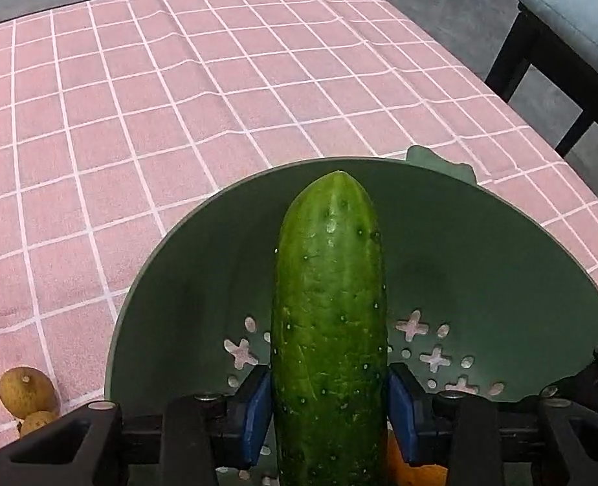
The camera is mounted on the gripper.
From the look of it, the spot at column 186, row 233 is 15.7 centimetres from the camera.
The spot at column 144, row 431 lies at a distance from the spot at column 305, row 0 of about 45.9 centimetres.
The spot at column 430, row 388 and the spot at column 423, row 61 sit about 31.2 centimetres from each other.
Relative to the camera, the spot at column 305, row 0 is deeper than the spot at column 144, row 431 by 35.8 centimetres.
The camera is separated from the spot at column 423, row 61 by 41.3 centimetres.
The spot at column 333, row 160 appears at a camera distance of 18.8 centimetres.
From the look of it, the spot at column 7, row 274 is 21.7 centimetres from the camera.
